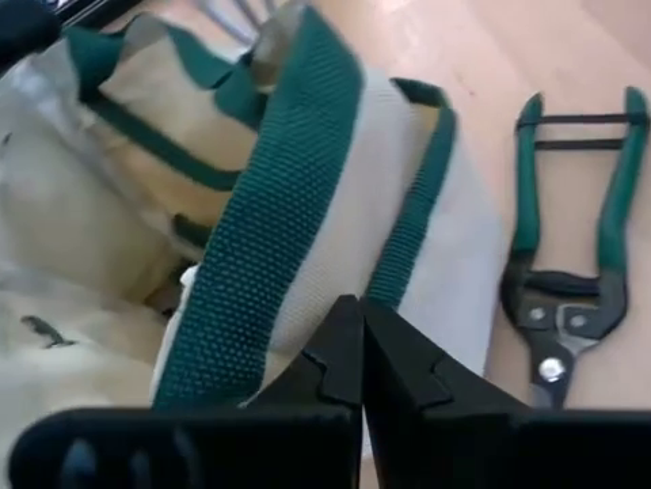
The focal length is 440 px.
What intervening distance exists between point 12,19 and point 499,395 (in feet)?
0.89

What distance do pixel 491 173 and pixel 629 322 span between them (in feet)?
0.30

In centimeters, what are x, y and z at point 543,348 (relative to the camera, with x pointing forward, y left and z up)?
(18.2, -9.0, -4.3)

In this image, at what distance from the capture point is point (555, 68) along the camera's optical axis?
0.24 metres

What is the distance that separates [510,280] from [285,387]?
0.16m

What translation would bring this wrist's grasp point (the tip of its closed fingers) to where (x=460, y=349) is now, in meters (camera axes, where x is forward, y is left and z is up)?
(0.040, -0.036, -0.018)

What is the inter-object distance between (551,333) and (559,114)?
114 mm

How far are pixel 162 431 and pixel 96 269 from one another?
0.21 meters

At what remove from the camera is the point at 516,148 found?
0.23 m

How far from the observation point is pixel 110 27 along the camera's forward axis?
49.6 cm

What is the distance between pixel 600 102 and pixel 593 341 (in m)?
0.12

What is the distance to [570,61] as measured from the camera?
0.23 metres

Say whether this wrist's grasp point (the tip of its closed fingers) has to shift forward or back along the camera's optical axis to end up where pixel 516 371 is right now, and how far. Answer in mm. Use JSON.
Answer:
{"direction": "forward", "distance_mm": 75}

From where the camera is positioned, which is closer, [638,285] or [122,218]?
[638,285]

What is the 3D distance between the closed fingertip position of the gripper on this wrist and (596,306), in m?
0.12

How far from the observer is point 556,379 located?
17.6cm

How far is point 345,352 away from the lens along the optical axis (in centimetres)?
7.5

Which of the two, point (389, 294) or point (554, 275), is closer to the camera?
point (389, 294)

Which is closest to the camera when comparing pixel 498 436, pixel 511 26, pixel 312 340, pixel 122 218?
pixel 498 436

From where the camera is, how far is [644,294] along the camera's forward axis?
0.580 ft

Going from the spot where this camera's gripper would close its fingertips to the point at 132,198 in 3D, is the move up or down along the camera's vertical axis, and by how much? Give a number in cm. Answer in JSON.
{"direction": "up", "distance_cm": 4.1}

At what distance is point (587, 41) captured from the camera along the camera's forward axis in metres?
0.23

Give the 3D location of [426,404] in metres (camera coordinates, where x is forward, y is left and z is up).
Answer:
(0.061, -0.014, -0.022)

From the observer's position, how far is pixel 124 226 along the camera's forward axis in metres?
0.22

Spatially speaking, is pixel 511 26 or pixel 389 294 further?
pixel 511 26

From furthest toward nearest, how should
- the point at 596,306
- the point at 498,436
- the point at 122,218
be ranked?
the point at 122,218 → the point at 596,306 → the point at 498,436

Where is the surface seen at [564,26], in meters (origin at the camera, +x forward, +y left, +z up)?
(0.245, -0.134, 0.122)
